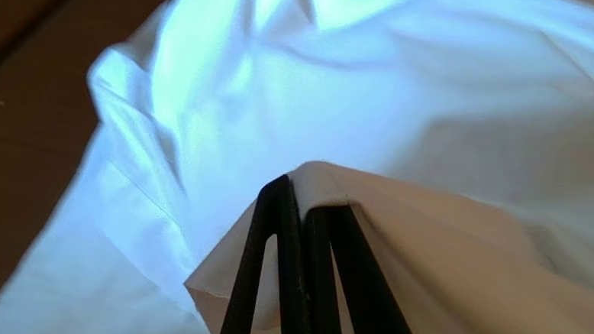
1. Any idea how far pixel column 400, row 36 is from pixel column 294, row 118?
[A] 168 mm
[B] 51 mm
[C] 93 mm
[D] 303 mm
[C]
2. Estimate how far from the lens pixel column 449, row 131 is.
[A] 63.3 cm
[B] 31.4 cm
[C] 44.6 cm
[B]
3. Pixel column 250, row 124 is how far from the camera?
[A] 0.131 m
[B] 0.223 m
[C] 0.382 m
[C]
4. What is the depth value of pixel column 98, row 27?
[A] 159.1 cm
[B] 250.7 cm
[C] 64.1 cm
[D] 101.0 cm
[A]
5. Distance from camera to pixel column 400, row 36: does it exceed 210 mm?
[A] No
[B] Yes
[B]
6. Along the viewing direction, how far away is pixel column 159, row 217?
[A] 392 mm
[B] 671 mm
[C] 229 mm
[A]
